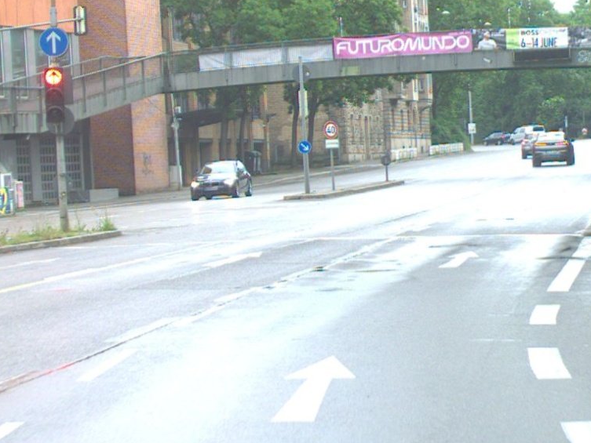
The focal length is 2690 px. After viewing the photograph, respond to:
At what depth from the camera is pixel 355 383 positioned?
1827cm

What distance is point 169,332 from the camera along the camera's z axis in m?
23.5

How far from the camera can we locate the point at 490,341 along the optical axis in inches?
867

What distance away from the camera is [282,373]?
19.0 metres
